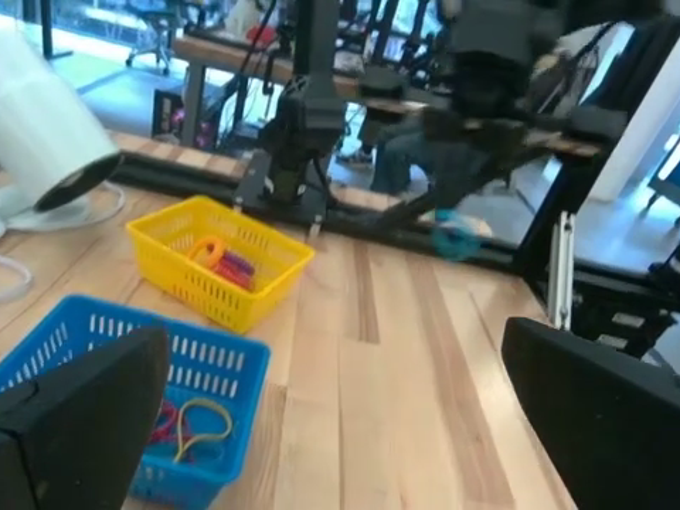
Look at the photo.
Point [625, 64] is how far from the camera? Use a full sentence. In this image, the depth of point [625, 64] is roughly 539 mm.
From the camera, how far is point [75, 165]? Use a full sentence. The depth at point [75, 165] is 415 mm.
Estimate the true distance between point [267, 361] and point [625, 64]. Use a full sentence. A string stretched from point [267, 361] to point [625, 64] would measure 519 mm.
